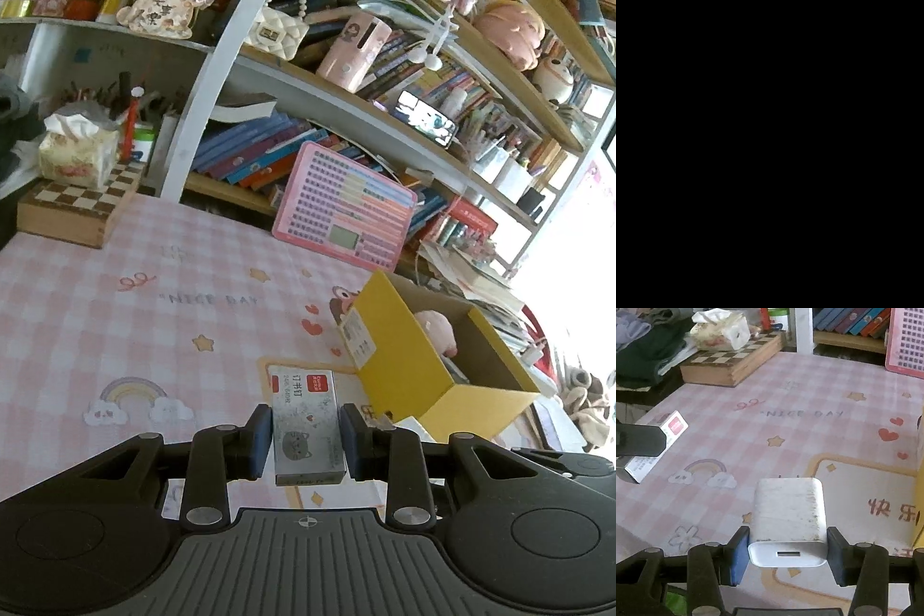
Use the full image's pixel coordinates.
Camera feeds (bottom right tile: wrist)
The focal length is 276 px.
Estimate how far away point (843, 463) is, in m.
0.37
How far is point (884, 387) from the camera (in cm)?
53.4
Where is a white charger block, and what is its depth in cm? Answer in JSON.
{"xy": [789, 517], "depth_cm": 13.5}
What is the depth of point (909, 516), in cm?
30.3
